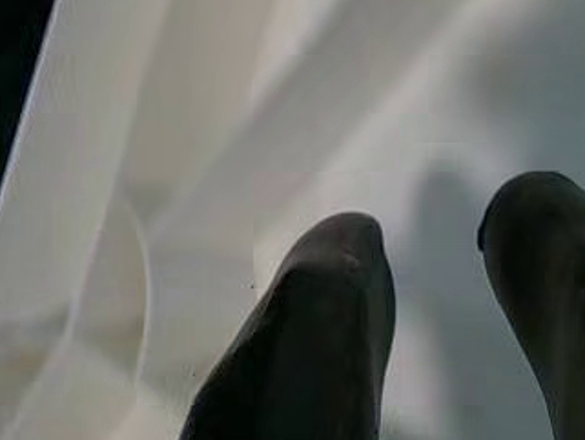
camera distance: the spot at column 279, row 347 less than the spot at column 387, row 44?
A. No
B. Yes
B
Depth reading at the spot at column 327, row 165?
A. 3.5 in
B. 2.1 in
C. 5.9 in
D. 9.9 in
C
How far is the spot at column 256, row 360 from me, looking through this camera?
A. 1.5 in
B. 2.8 in
B
How far is the spot at column 234, row 152 from me, looking through this camera?
A. 3.4 in
B. 2.0 in
C. 5.9 in
C
Which is farther out, the spot at column 102, row 344 or the spot at column 350, row 168?
A. the spot at column 350, row 168
B. the spot at column 102, row 344
B
How far is the spot at column 327, row 165 located from the spot at column 387, row 44?
A. 1.1 in
B. 0.6 in
C. 2.0 in
A
